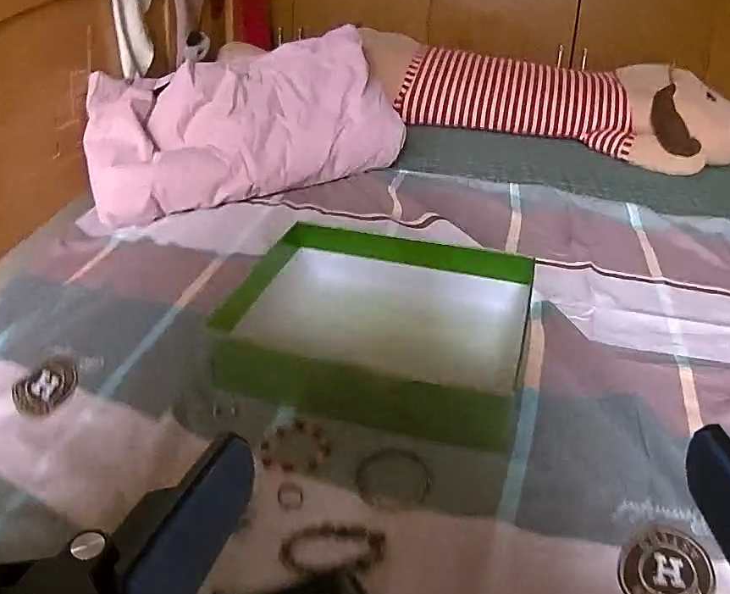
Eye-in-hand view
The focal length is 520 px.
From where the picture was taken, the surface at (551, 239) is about 69.5 cm away.
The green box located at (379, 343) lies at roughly 52.7 cm from the camera.
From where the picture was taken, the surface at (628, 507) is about 34.7 cm away.
